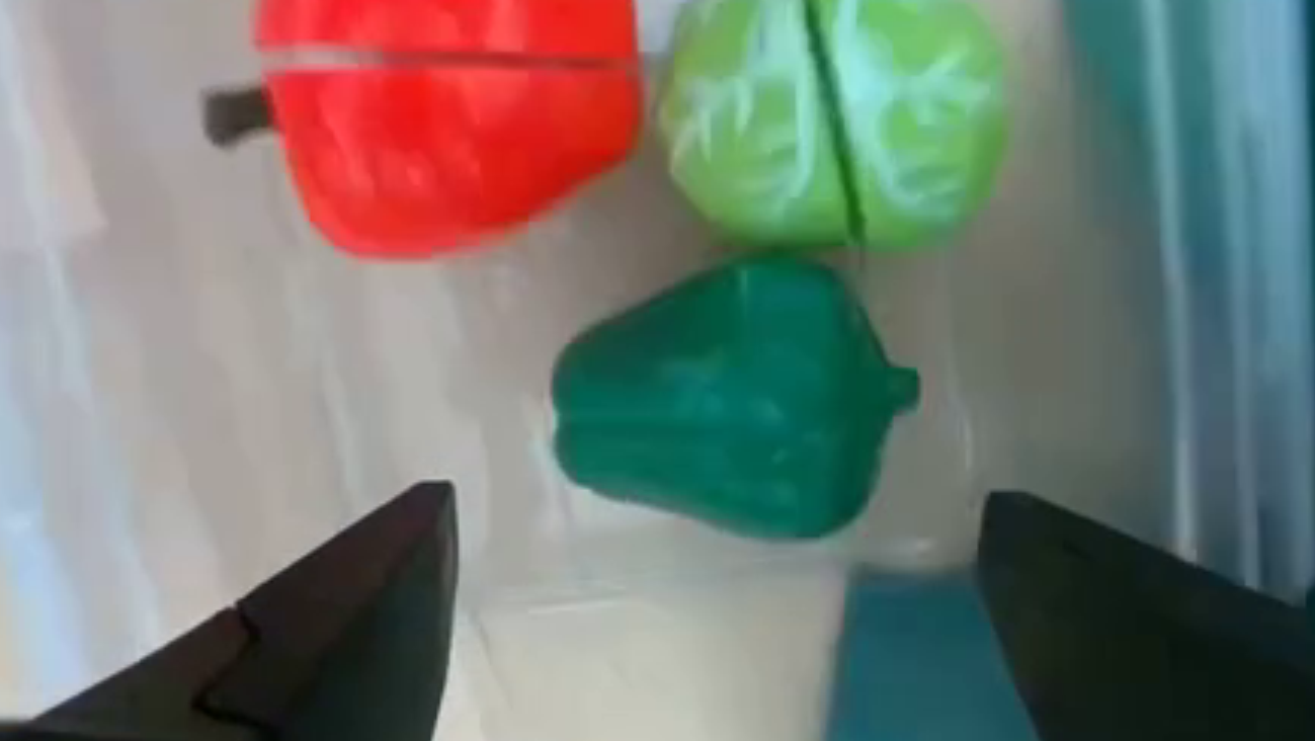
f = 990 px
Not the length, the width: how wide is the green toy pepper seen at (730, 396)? 2.0 inches
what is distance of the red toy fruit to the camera 5.3 inches
